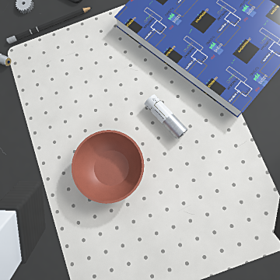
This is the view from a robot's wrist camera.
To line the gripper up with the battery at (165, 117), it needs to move 2.6 centimetres to the right.
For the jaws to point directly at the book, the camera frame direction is up.
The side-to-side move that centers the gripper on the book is 10.1 centimetres to the right.
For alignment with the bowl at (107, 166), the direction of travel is left.
